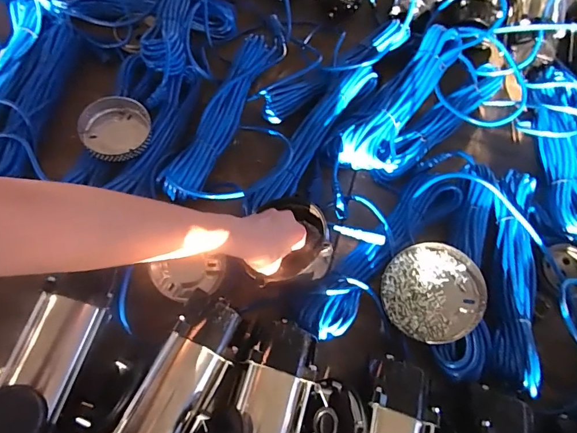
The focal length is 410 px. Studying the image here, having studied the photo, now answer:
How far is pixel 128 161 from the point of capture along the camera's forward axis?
0.646 m

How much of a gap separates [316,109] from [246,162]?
149 millimetres

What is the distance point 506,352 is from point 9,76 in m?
0.907

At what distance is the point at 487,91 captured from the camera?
31.90 inches

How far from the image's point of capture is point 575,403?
576 millimetres

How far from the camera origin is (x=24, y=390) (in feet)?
1.194

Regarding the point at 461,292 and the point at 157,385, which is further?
the point at 461,292

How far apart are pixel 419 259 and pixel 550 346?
0.822ft

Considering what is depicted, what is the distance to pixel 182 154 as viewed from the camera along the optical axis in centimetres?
65.7

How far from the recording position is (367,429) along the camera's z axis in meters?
0.469

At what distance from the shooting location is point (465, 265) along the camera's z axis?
1.946 feet

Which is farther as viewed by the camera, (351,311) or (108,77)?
(108,77)

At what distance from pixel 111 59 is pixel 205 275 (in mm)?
464

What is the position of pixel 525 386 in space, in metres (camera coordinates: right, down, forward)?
(0.322, 0.232, 0.566)

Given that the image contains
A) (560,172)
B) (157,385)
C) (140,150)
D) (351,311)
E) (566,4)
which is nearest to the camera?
(157,385)

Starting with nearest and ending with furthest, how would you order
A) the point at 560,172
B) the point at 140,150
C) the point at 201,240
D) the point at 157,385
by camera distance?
the point at 201,240 → the point at 157,385 → the point at 140,150 → the point at 560,172

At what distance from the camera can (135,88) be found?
2.312 ft

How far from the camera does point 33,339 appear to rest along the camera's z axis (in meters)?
0.473

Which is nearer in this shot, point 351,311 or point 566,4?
point 351,311

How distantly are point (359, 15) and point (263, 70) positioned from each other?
304 mm

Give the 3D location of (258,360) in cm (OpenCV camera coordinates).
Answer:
(-3.7, 17.4, 48.9)

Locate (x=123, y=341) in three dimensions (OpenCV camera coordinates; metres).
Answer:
(-0.226, 0.170, 0.549)

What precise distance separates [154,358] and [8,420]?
156 mm
